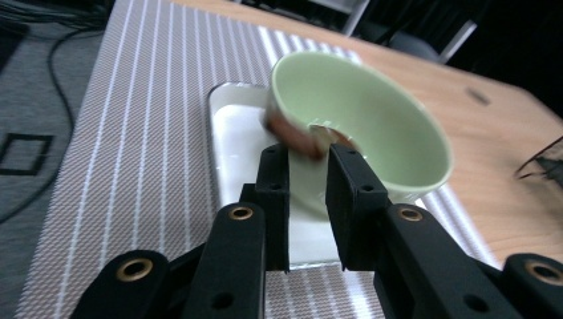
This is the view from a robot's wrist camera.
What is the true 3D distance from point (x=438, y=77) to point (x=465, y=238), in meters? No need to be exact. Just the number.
0.35
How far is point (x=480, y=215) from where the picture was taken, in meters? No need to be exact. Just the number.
0.27
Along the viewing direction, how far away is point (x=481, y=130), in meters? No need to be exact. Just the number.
0.40
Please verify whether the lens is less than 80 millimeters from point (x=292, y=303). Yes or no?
No.
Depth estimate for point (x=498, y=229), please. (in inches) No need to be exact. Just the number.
10
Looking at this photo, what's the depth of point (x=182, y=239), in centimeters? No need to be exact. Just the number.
15
